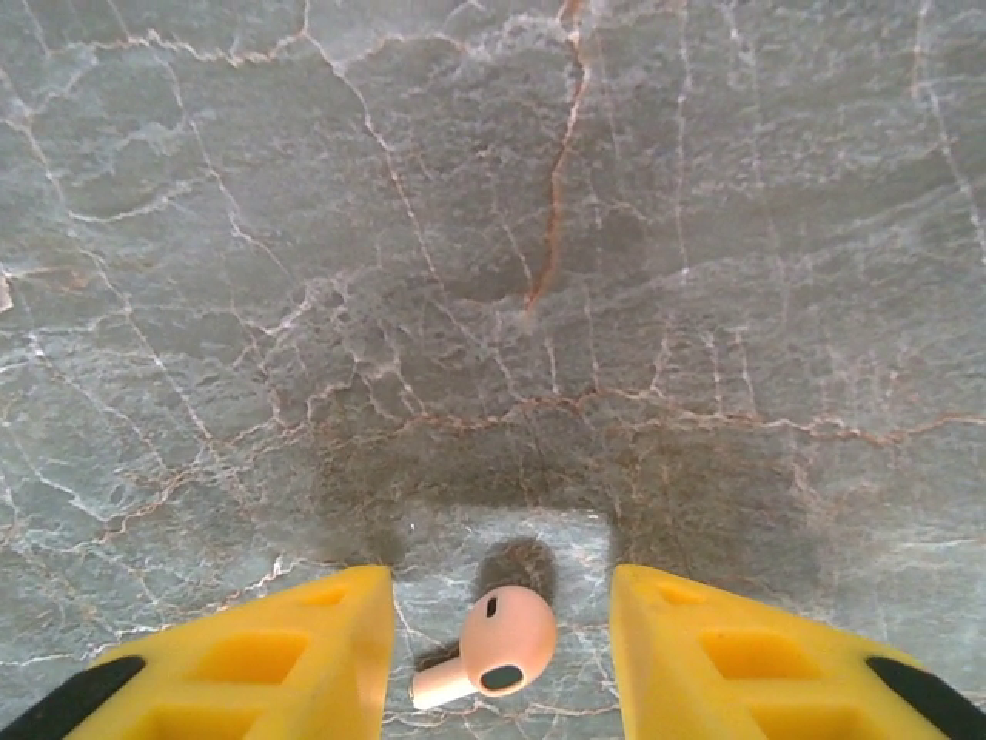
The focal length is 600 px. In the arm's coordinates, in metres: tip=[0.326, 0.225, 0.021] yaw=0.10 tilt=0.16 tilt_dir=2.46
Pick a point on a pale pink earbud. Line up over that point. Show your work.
Pale pink earbud: pixel (509, 639)
Spot straight below the gripper: (502, 587)
Offset right in the picture: about 0.002 m
Offset up in the picture: about -0.005 m
Picture right, in the arm's axes = (cos(yaw), sin(yaw)) = (cos(0.10), sin(0.10)) = (0.995, 0.100)
Picture up, in the arm's axes = (-sin(yaw), cos(yaw)) = (-0.100, 0.995)
Move = offset right * picture right + offset up * picture up = 0.002 * (0.995, 0.100) + (-0.005) * (-0.100, 0.995) = (0.002, -0.005) m
Target = tip + move = (0.326, 0.225) + (0.002, -0.005) = (0.328, 0.220) m
Length of the move = sqrt(0.002^2 + (-0.005)^2) = 0.005 m
Lined up before the move (within 0.02 m)? 0.005 < 0.02, so yes
